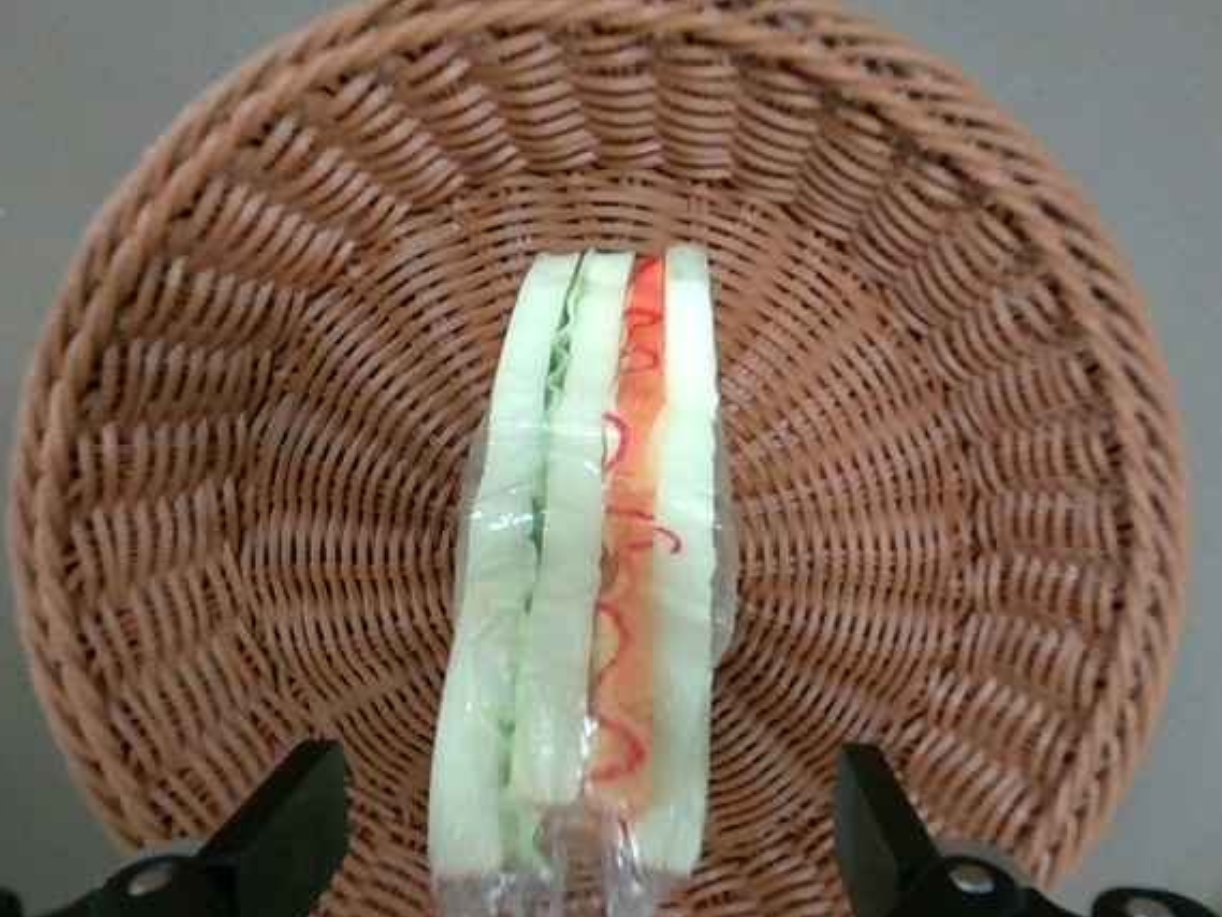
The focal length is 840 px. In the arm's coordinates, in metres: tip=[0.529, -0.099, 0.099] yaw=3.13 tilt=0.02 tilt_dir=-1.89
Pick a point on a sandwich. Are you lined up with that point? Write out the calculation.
Sandwich: pixel (589, 632)
Where the gripper would land: (597, 756)
Gap right in the image: about 0.000 m
Gap up in the image: about 0.028 m
Image right, in the arm's axes = (cos(yaw), sin(yaw)) = (cos(3.13), sin(3.13)) = (-1.000, 0.012)
Image up, in the arm's axes = (-sin(yaw), cos(yaw)) = (-0.012, -1.000)
Move = gap right * image right + gap up * image up = 0.000 * (-1.000, 0.012) + 0.028 * (-0.012, -1.000) = (0.000, -0.028) m
Goal = tip + move = (0.529, -0.099) + (0.000, -0.028) = (0.529, -0.127) m
Length of the move = sqrt(0.000^2 + (-0.028)^2) = 0.028 m
Lined up (within 0.02 m)? 0.028 >= 0.02, so no
